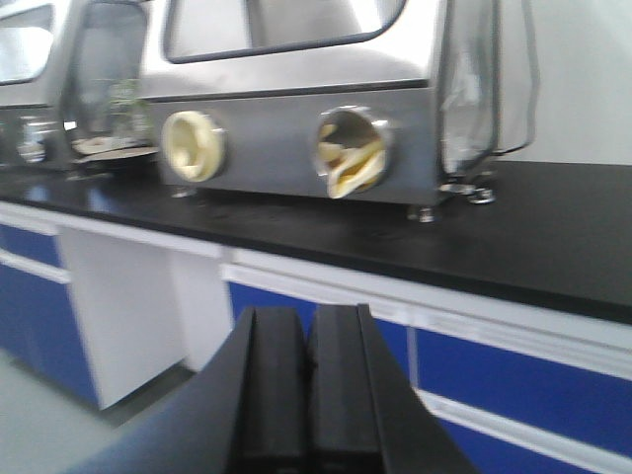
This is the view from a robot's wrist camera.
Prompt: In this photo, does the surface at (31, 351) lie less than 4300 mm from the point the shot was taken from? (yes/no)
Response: yes

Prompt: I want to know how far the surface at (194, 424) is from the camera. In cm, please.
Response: 7.5 cm

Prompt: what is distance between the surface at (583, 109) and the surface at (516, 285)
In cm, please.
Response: 72.9 cm

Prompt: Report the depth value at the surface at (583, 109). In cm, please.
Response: 113.1 cm

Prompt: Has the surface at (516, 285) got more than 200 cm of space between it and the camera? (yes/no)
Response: no

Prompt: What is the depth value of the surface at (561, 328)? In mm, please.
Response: 593 mm

